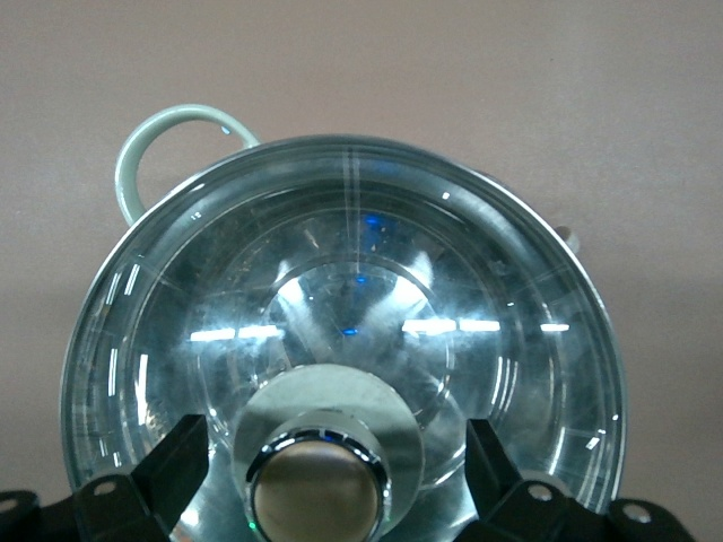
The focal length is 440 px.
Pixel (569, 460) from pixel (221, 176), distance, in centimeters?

19.1 cm

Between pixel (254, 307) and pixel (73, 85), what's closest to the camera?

pixel (254, 307)

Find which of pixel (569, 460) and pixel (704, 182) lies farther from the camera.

pixel (704, 182)

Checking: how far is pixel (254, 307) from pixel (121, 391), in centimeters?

7.1 cm

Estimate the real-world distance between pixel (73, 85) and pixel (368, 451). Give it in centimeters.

33.8 cm

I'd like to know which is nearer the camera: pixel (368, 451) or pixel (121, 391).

pixel (368, 451)

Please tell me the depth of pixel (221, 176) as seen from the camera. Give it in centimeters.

17.9 cm

